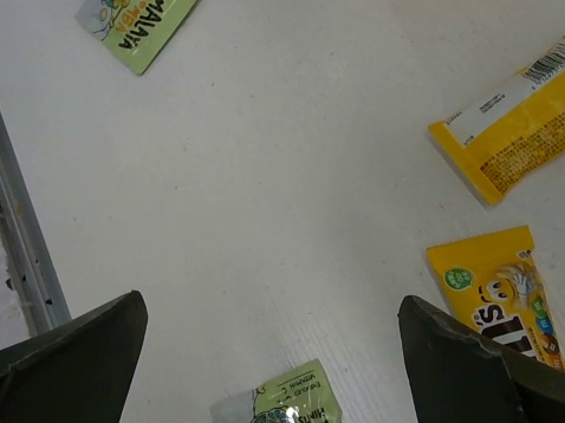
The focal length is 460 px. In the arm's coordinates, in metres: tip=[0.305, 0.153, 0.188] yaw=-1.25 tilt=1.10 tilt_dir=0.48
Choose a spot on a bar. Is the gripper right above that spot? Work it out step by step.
Bar: at (557, 89)
Where the gripper would land: (356, 326)
Error right in the picture ≈ 0.127 m
Error up in the picture ≈ 0.139 m
Picture right, in the arm's axes = (cos(yaw), sin(yaw)) = (cos(-1.25), sin(-1.25)) = (0.315, -0.949)
Picture up, in the arm's axes = (-sin(yaw), cos(yaw)) = (0.949, 0.315)
Move = error right × picture right + error up × picture up = 0.127 × (0.315, -0.949) + 0.139 × (0.949, 0.315) = (0.172, -0.077) m
New position = tip + move = (0.305, 0.153) + (0.172, -0.077) = (0.477, 0.076) m
Length of the move = √(0.172² + (-0.077)²) = 0.188 m
Lined up (within 0.02 m)? 0.188 ≥ 0.02, so no
